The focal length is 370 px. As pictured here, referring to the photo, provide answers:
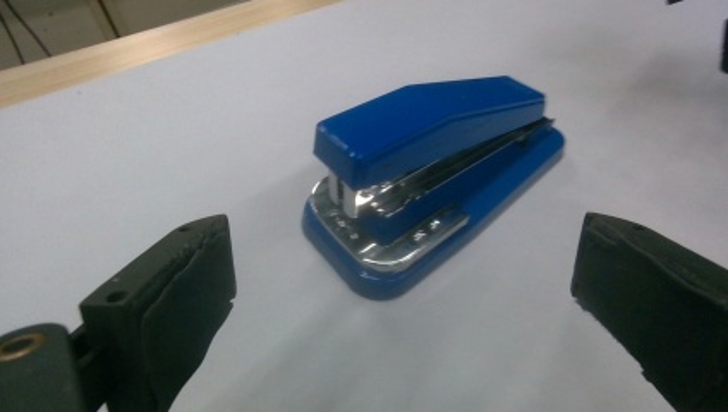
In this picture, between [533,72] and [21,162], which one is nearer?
[21,162]

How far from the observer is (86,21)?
1063mm

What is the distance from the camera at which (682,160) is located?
7.59 inches

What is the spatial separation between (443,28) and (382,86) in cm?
9.5

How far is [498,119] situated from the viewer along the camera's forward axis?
0.147m

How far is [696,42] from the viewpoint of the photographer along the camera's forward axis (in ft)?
0.907

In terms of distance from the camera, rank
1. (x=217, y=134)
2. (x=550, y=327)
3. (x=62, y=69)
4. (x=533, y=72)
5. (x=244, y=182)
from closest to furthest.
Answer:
1. (x=550, y=327)
2. (x=244, y=182)
3. (x=217, y=134)
4. (x=533, y=72)
5. (x=62, y=69)

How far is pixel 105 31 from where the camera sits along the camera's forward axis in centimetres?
111.2

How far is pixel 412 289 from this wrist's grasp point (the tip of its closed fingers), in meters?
0.039

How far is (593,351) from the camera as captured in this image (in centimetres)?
12.9

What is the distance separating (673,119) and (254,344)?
0.837 feet

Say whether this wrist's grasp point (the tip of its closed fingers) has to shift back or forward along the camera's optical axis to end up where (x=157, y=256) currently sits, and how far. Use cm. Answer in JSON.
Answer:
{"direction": "back", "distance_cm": 4.1}

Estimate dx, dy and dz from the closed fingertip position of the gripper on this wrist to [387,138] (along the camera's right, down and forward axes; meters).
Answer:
(-0.003, -0.028, 0.000)

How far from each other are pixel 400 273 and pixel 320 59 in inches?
6.91

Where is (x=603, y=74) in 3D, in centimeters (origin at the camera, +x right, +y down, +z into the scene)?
(15.9, -8.7, 24.5)

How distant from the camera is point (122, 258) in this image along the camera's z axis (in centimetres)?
15.0

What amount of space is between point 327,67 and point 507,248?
0.541 ft

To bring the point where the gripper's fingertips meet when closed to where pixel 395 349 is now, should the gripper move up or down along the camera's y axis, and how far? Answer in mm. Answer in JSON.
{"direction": "down", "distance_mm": 42}

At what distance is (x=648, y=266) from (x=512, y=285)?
0.251ft

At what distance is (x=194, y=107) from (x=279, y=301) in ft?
0.454

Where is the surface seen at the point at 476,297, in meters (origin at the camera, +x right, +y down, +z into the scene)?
(0.042, 0.035, 0.141)

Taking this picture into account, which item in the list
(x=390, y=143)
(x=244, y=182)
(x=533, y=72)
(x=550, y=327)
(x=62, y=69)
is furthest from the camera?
(x=62, y=69)

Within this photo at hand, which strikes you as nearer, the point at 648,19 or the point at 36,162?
the point at 36,162

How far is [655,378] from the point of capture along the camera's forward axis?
7.1 cm

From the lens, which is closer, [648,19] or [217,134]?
[217,134]

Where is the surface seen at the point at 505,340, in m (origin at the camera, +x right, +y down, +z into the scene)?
(0.050, 0.047, 0.131)

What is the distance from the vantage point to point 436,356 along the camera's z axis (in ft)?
0.416
